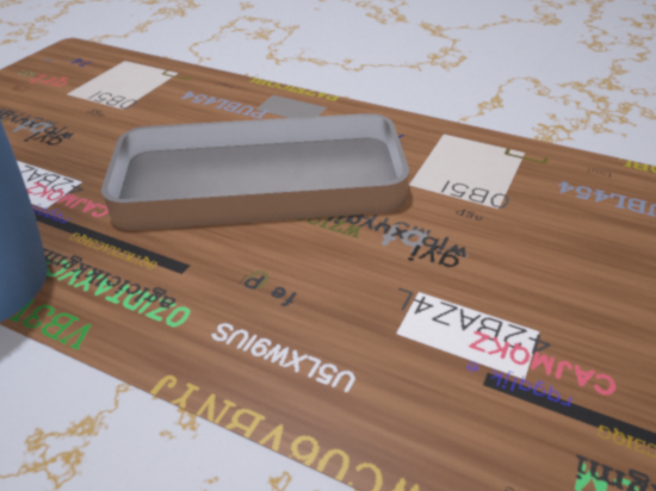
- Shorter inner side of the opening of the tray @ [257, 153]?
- Approximately 2.5 inches.
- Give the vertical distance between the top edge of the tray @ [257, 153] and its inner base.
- Approximately 0.5 inches.
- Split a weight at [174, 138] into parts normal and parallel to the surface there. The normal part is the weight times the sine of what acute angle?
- Approximately 0°.
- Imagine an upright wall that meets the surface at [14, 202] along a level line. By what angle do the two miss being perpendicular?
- Approximately 86°.
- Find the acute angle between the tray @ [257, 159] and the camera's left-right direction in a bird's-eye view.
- Approximately 5°.
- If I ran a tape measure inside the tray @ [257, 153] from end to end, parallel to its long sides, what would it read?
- Approximately 5.5 inches.
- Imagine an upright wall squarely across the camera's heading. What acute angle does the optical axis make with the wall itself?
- Approximately 49°.
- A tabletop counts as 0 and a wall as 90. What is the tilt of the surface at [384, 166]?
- Approximately 0°.
